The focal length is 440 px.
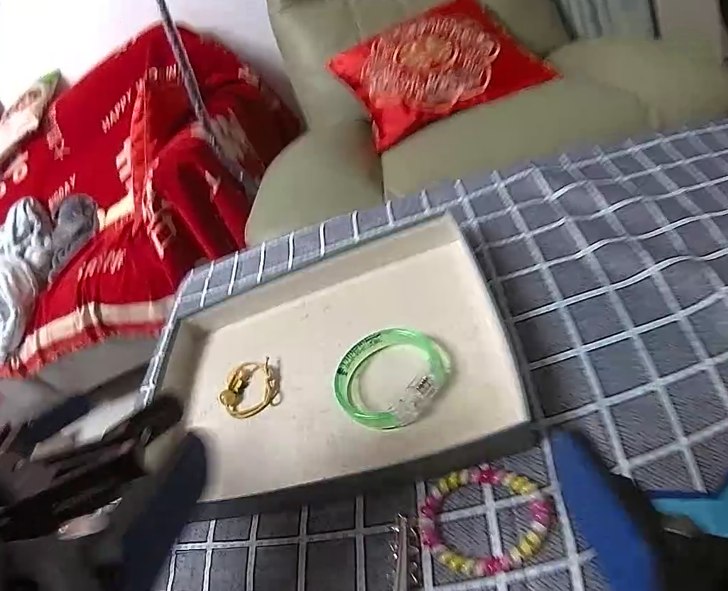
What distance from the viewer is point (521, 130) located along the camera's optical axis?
662 mm

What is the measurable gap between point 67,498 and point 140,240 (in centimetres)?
99.4

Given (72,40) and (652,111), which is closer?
(652,111)

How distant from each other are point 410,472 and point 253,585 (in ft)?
0.431

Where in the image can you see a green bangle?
(394, 387)

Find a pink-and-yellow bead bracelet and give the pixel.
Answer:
(490, 522)

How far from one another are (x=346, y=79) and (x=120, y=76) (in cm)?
90.4

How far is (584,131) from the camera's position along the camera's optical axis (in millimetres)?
605

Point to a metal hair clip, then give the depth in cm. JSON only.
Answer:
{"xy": [405, 568], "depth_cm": 20.5}

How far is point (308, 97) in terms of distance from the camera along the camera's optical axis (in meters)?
1.114

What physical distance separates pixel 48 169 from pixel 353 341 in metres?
1.692

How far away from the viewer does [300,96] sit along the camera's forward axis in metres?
1.140

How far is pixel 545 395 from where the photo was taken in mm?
249

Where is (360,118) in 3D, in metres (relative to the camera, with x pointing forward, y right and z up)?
(1.071, -0.012, 0.459)

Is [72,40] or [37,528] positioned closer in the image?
[37,528]

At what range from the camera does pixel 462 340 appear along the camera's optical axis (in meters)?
0.304

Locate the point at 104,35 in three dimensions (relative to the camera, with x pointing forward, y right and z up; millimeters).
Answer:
(1315, -1068, 1072)

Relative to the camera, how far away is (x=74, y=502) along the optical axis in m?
0.141

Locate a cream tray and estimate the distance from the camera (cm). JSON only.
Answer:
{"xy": [224, 341], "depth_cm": 41.8}

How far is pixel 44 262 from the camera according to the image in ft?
3.957

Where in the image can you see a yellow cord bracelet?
(250, 387)

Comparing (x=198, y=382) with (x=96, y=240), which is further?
(x=96, y=240)
